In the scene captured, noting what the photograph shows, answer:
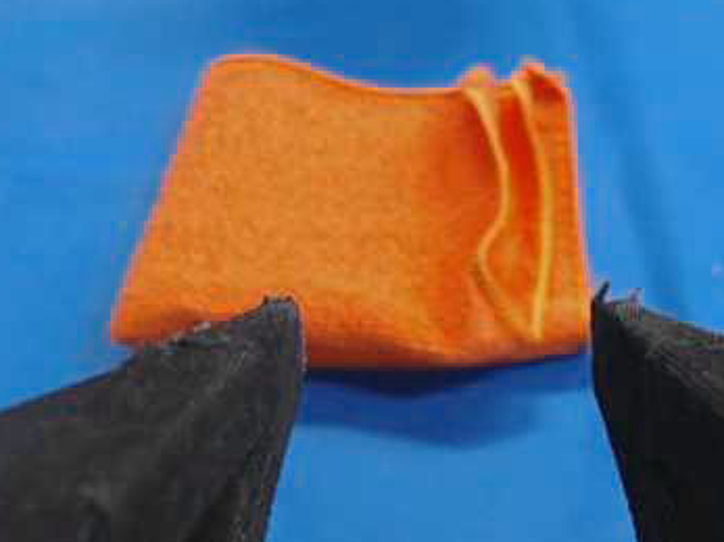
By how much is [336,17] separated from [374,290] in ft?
0.587

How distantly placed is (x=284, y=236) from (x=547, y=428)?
112mm

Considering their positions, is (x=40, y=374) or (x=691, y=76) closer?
(x=40, y=374)

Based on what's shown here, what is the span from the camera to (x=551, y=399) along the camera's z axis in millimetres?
407

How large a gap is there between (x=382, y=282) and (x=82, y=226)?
0.115 m

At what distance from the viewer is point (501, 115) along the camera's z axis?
1.570ft

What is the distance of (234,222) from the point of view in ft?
1.475

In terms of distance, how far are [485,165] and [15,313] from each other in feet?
0.548

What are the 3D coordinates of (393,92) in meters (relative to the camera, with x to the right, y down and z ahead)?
(0.012, -0.068, 0.508)

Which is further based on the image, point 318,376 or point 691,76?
point 691,76

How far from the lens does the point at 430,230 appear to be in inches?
17.69

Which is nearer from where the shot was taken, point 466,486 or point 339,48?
point 466,486

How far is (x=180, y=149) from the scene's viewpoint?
18.78 inches

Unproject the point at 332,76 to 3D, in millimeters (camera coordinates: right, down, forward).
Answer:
(-11, -75, 510)

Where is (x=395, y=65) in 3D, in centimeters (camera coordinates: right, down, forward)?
(1.3, -8.3, 53.5)

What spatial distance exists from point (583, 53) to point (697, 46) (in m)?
0.047

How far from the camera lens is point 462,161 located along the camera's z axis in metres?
0.470

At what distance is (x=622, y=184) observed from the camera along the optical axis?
1.570 feet

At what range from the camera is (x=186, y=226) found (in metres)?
0.446

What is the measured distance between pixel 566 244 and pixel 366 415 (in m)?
0.094

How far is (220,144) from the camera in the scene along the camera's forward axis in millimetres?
474
